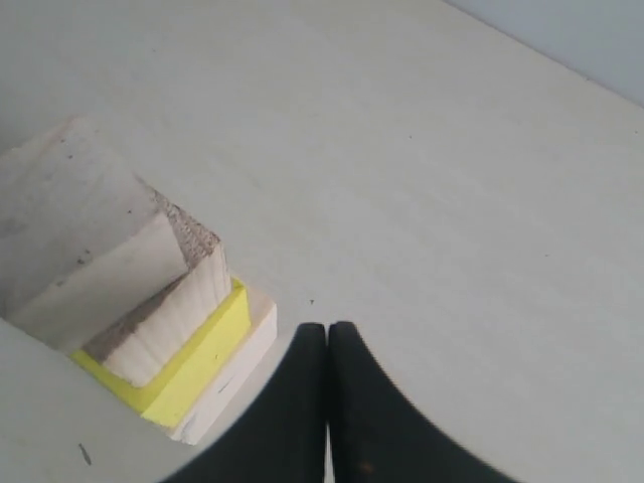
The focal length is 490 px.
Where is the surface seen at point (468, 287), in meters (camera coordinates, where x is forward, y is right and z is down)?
(0.363, 0.108, 0.048)

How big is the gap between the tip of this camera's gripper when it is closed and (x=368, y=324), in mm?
230

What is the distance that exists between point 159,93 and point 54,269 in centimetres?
34.4

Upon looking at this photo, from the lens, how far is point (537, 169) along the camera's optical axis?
416mm

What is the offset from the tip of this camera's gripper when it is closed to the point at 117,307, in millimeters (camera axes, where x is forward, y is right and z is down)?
(15, -57, -10)

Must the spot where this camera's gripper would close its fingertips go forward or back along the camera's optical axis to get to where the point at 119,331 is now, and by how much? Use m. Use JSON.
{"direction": "forward", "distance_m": 0.021}

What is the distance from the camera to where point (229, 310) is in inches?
7.91

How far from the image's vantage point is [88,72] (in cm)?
42.7

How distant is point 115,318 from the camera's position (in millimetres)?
140

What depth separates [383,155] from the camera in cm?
41.0

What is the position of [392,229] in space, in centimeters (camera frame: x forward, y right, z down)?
(37.9, 5.5, 0.6)

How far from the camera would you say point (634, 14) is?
40.0 centimetres

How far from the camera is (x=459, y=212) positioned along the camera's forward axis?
0.391 meters

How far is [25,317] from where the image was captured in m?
0.108

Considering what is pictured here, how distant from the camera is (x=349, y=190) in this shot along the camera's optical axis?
0.392 meters

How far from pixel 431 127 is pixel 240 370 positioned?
260 mm

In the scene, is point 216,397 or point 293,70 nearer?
point 216,397

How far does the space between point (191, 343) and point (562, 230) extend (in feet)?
1.033

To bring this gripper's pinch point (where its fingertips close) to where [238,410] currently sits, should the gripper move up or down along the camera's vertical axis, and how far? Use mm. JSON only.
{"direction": "down", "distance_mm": 85}

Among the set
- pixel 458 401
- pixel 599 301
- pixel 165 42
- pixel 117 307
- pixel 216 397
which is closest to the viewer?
pixel 117 307

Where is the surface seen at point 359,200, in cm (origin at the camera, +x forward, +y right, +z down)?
(38.8, 3.1, -1.7)

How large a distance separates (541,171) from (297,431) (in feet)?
1.305

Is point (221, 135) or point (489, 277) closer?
point (489, 277)

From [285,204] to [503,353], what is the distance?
0.189 metres

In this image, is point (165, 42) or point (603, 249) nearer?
point (603, 249)

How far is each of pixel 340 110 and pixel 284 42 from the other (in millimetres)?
92

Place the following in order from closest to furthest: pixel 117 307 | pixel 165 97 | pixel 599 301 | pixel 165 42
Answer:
1. pixel 117 307
2. pixel 599 301
3. pixel 165 97
4. pixel 165 42
